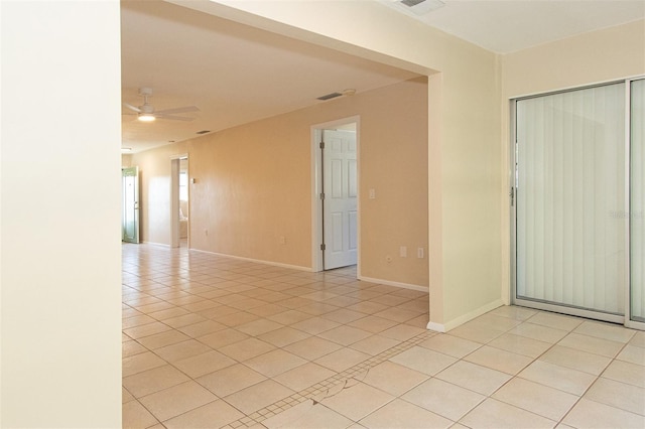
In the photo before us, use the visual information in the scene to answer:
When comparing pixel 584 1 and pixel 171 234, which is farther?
pixel 171 234

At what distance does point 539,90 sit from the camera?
12.2 feet

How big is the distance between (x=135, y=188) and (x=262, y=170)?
205 inches

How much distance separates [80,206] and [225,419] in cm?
123

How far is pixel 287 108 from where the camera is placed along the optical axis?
5.90 metres

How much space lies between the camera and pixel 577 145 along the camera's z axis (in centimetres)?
358

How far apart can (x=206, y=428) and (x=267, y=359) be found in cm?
84

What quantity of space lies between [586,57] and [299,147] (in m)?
3.62

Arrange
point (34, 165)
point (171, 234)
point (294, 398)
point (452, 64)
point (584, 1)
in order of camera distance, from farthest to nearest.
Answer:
point (171, 234) → point (452, 64) → point (584, 1) → point (294, 398) → point (34, 165)

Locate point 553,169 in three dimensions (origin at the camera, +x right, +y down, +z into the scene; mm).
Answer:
(2081, -404, 3727)

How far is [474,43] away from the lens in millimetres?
3588

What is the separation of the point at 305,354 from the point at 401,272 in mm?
2252

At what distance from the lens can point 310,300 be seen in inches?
170

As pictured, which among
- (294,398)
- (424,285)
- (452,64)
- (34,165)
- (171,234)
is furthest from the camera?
(171,234)

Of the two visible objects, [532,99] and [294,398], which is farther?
[532,99]

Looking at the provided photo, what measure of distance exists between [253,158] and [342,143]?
5.17 ft

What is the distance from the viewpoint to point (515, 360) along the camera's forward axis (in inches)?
106

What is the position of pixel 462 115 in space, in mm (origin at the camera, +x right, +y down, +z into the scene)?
(1178, -837, 3494)

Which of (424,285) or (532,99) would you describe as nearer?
(532,99)

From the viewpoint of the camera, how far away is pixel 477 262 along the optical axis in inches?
145

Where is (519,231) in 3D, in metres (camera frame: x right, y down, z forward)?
(1.89, 0.16, 3.97)

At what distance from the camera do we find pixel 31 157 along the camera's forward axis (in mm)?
1433

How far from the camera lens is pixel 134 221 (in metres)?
10.4
